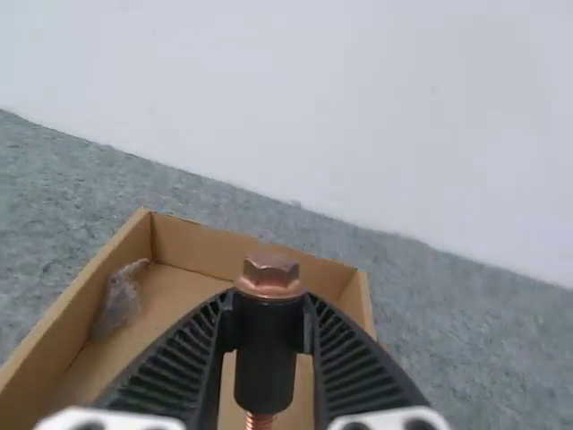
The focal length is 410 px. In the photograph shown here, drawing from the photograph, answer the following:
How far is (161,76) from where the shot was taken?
0.412 m

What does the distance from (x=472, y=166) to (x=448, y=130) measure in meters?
0.054

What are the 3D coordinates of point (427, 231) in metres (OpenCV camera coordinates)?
(0.174, 0.024, 0.489)

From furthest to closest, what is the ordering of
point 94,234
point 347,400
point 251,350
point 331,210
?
point 331,210, point 94,234, point 251,350, point 347,400

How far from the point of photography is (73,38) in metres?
0.400

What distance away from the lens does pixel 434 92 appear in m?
0.400

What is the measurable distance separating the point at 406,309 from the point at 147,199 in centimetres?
28.1

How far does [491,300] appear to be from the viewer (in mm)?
454

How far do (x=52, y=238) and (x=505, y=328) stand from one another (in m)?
0.435

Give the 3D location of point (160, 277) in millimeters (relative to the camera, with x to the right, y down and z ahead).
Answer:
(-95, 51, 318)

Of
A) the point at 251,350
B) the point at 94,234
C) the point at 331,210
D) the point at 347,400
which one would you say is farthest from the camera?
the point at 331,210

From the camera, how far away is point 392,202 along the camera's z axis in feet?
1.560

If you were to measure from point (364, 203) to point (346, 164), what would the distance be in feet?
0.183

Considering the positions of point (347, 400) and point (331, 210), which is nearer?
point (347, 400)

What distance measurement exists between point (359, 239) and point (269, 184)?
4.81 inches

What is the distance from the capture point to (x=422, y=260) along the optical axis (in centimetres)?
47.6

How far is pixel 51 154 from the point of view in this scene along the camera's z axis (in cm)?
42.7

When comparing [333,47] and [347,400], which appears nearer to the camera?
[347,400]

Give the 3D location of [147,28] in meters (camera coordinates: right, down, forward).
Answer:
(-0.129, -0.175, 0.389)

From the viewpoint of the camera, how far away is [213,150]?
45.1cm

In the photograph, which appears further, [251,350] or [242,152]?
[242,152]

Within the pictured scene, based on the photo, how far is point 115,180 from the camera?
41.7 cm

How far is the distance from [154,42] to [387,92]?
0.233 metres
